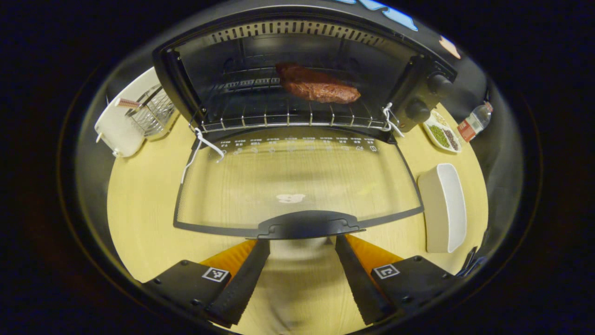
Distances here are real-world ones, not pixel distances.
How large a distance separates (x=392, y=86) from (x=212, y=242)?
0.312m

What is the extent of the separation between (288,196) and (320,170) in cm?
5.4

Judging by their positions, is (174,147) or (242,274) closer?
(242,274)

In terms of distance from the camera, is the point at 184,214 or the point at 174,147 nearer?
the point at 184,214

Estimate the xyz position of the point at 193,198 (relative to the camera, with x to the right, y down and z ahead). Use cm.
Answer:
(-13.7, 4.1, 15.8)

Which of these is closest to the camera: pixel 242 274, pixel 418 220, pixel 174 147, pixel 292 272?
pixel 242 274

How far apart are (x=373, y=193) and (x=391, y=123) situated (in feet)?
0.364

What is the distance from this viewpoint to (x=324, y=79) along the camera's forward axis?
0.487ft

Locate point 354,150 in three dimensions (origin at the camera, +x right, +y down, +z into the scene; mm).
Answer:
(81, -32, 198)

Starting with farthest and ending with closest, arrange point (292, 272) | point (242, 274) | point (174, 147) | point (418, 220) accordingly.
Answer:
point (174, 147)
point (418, 220)
point (292, 272)
point (242, 274)

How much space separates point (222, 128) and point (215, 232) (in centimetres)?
14.6

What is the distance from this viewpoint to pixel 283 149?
7.63 inches

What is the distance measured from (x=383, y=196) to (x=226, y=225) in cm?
20.1

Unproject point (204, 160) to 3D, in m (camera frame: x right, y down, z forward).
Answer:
(-0.133, -0.017, 0.182)

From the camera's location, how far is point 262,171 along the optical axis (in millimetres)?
179

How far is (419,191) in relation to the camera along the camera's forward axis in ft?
0.576

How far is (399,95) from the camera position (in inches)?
5.12

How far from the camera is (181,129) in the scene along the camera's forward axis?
0.206 m

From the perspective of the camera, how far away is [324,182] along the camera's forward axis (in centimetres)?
17.6

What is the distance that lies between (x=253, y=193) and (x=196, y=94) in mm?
157

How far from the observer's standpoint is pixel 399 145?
0.209 meters

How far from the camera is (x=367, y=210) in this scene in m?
0.163

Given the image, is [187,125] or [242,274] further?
[187,125]
